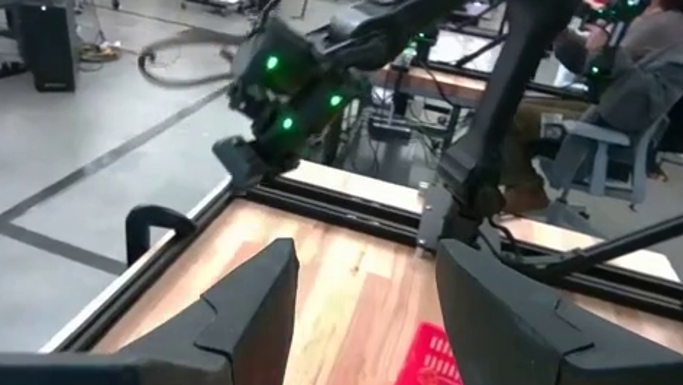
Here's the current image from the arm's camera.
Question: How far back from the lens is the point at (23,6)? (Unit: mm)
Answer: 3009 mm

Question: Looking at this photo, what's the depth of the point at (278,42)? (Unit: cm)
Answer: 45.1 cm

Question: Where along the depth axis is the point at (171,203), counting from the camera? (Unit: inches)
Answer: 90.3 in

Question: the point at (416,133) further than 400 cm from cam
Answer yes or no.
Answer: No

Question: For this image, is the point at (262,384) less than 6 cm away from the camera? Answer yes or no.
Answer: No

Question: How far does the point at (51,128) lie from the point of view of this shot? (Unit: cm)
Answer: 280.2 cm

